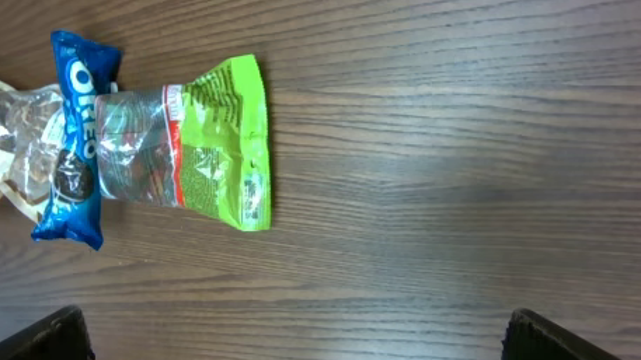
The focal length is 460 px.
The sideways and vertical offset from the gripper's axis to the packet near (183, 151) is 90 mm to the left and 71 mm down.
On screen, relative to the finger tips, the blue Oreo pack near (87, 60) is higher.
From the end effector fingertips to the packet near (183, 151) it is 289 mm.
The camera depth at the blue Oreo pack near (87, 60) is 403 mm.
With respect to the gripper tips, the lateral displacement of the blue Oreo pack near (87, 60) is 185 mm to the left.
